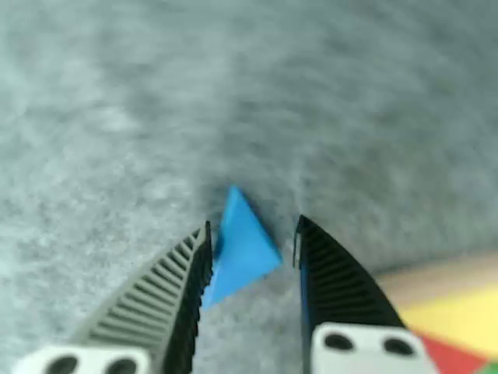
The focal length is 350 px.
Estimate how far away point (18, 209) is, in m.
0.121
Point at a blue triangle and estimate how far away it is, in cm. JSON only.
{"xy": [246, 255], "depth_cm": 12.9}
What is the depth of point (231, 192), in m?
0.122
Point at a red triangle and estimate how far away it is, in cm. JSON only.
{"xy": [452, 360], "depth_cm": 15.9}
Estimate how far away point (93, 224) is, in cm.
12.6
